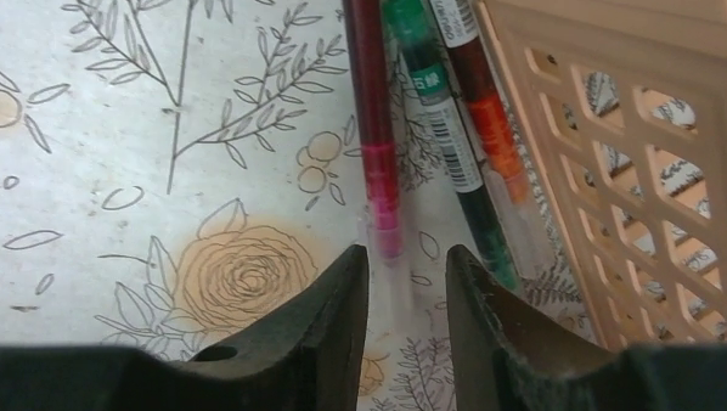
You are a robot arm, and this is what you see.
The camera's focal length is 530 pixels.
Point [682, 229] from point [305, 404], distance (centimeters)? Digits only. 8.4
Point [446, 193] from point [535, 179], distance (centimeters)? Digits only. 3.2
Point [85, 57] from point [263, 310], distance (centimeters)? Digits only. 8.6
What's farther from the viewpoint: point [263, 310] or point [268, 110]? point [263, 310]
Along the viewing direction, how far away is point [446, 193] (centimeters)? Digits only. 16.6
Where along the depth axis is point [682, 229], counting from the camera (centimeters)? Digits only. 10.3
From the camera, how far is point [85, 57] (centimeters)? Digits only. 12.7
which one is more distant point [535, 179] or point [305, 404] point [535, 179]
